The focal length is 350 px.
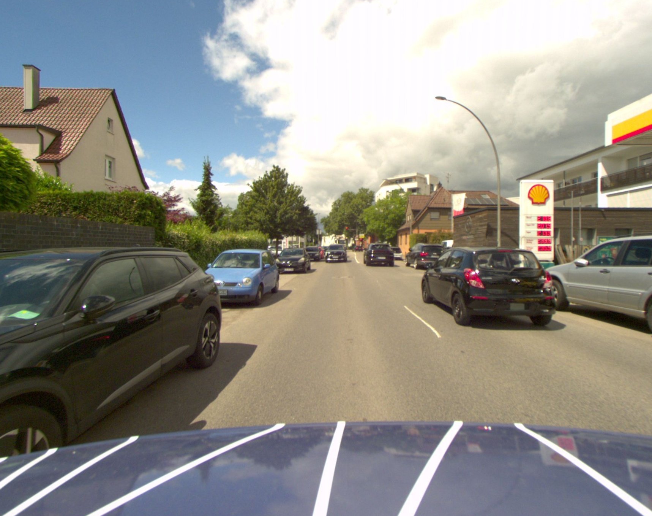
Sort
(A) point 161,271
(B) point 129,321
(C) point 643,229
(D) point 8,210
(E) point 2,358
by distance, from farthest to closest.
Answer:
(C) point 643,229 → (D) point 8,210 → (A) point 161,271 → (B) point 129,321 → (E) point 2,358

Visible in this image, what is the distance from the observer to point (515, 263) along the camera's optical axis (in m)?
5.44

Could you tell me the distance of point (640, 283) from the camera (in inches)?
222

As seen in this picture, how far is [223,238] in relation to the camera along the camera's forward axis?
17.1 m

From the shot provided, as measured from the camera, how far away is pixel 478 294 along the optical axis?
5.47 m

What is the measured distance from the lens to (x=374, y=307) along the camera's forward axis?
918 cm

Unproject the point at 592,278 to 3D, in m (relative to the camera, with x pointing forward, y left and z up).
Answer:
(6.76, -5.42, -0.41)

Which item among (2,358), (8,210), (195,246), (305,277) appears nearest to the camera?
(2,358)

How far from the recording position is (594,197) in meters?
28.1

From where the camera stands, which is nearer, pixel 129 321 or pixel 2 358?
pixel 2 358

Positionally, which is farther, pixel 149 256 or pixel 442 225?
pixel 442 225

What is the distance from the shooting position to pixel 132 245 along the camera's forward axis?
30.8 ft

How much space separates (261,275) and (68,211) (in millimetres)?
5922

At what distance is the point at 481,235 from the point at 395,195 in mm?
34121

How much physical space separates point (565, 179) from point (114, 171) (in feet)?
125

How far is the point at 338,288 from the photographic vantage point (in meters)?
13.3

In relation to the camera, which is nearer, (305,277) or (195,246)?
(195,246)

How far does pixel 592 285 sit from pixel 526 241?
1308 centimetres

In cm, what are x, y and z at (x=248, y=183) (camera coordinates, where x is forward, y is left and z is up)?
(3393, 741, 731)

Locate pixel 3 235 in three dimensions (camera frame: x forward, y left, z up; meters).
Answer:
(5.88, 5.23, 0.37)

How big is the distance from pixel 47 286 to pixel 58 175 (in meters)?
18.8

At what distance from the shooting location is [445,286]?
22.7ft

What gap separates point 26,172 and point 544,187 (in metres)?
21.2
